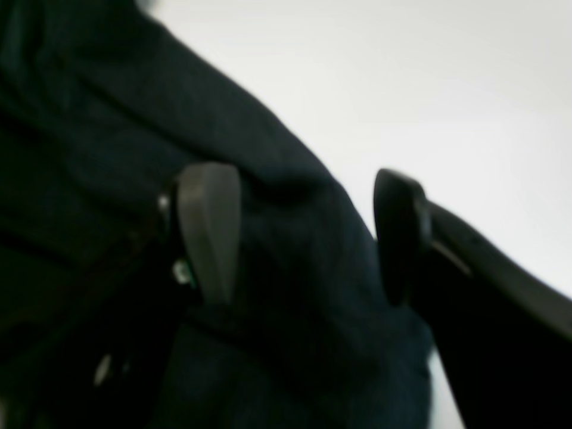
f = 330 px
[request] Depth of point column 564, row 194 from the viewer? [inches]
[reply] 5.6 inches, roughly.
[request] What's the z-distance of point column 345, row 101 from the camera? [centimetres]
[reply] 15.7 centimetres from the camera.
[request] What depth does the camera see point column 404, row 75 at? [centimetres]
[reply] Close to 15.8 centimetres.
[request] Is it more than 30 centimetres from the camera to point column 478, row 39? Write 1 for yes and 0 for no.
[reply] 0
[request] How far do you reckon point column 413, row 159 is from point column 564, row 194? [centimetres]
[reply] They're about 7.0 centimetres apart.
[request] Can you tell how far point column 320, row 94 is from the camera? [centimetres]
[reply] 15.9 centimetres or so.
